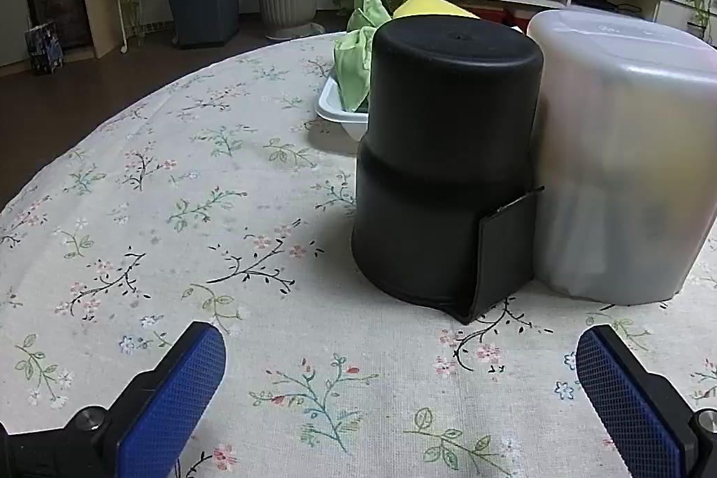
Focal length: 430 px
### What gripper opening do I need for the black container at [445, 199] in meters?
0.074 m

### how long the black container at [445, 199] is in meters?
0.131 m

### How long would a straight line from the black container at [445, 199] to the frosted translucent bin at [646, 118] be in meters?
0.086 m

